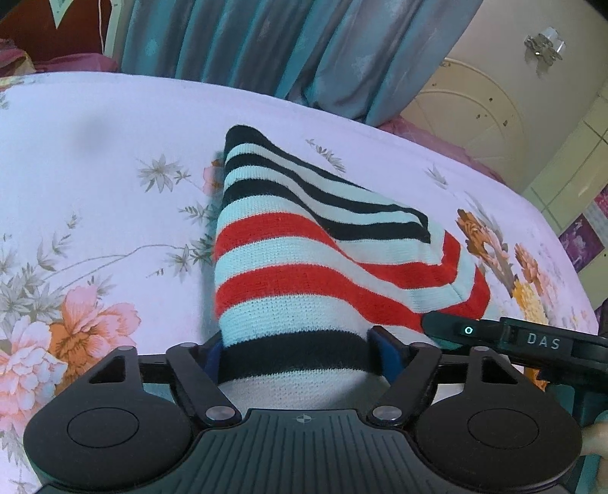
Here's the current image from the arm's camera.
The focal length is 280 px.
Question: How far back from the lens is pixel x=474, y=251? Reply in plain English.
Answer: Looking through the camera, pixel x=474, y=251 is about 14.6 inches away.

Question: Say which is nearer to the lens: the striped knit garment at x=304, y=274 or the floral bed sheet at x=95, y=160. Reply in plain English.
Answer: Depth-wise, of the striped knit garment at x=304, y=274 and the floral bed sheet at x=95, y=160, the nearer is the striped knit garment.

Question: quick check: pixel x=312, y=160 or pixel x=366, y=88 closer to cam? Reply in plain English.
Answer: Pixel x=312, y=160 and pixel x=366, y=88 differ in depth, and the closer of them is pixel x=312, y=160.

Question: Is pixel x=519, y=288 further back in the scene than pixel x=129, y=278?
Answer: yep

